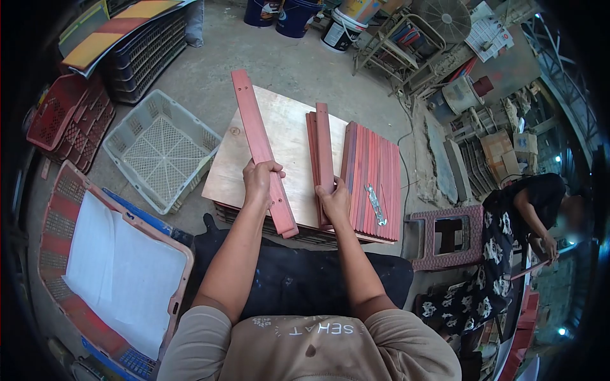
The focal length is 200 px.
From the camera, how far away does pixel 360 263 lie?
1.232 feet

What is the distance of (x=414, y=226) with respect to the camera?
108.1 cm

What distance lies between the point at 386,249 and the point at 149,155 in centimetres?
131.1

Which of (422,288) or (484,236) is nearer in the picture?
(484,236)

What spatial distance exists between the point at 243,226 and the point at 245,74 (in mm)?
328

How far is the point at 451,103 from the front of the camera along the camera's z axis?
1.273 metres

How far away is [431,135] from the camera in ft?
4.543

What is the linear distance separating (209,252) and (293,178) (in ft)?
0.982

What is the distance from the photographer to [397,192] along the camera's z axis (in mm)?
628

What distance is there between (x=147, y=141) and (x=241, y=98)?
2.225ft

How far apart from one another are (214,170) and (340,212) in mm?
321

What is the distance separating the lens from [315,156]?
1.781ft

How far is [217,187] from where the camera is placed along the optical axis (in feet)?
1.455

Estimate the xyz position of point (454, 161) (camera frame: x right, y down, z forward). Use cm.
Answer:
(134.3, -30.5, 139.5)

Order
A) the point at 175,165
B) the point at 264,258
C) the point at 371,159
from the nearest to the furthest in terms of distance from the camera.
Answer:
the point at 264,258
the point at 371,159
the point at 175,165

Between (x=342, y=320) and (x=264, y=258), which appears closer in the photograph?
(x=342, y=320)

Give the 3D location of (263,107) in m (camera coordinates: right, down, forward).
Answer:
(-0.138, -0.275, 0.556)

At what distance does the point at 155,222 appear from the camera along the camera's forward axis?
0.385 metres

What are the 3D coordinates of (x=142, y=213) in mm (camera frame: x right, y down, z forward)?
(-442, 49, 380)

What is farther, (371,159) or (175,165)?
(175,165)

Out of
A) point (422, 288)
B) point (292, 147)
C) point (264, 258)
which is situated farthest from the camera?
point (422, 288)

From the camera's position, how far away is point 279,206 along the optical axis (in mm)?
370

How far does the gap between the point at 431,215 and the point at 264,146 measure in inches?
39.00
